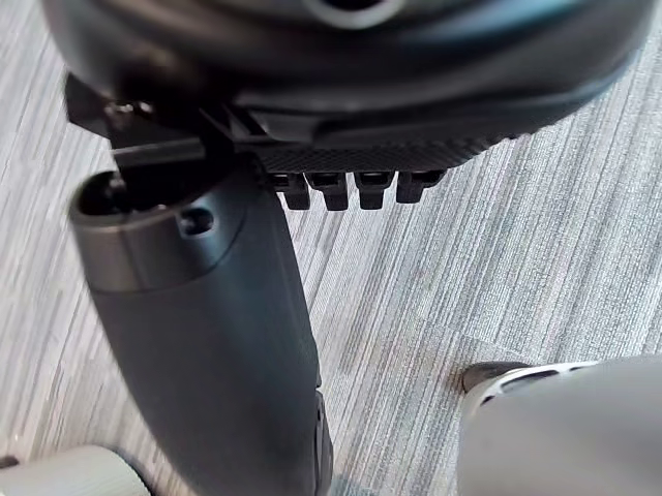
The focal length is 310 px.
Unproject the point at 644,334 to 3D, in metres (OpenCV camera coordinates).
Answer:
(0.446, 0.118, 0.446)

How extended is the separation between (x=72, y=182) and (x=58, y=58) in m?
0.64

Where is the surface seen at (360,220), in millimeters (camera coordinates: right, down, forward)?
(44, -66, 625)

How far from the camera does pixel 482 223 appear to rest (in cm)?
54.4

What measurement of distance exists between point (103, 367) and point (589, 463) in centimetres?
104.7

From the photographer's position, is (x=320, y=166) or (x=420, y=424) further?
(x=420, y=424)

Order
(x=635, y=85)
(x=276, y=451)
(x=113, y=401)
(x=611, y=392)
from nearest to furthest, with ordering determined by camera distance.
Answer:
(x=276, y=451) → (x=611, y=392) → (x=635, y=85) → (x=113, y=401)

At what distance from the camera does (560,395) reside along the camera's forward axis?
0.17 meters

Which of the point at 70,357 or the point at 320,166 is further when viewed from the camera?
the point at 70,357

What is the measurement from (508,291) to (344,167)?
53.2cm

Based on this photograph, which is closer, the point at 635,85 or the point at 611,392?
the point at 611,392

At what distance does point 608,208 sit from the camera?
482mm

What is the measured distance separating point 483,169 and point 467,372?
35.1 cm

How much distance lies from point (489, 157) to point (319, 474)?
1.952 ft

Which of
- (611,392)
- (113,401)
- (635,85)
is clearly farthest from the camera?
(113,401)

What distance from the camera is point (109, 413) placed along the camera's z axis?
0.80m

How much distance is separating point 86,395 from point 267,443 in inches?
43.27

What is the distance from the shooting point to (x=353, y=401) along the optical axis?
0.58 meters

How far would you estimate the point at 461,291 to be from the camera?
0.54 m

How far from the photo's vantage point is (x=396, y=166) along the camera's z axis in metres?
0.07

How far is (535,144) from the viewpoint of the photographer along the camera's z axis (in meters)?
0.53

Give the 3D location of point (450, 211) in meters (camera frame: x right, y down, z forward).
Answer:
(0.204, -0.076, 0.566)

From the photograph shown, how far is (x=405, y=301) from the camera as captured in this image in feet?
1.87
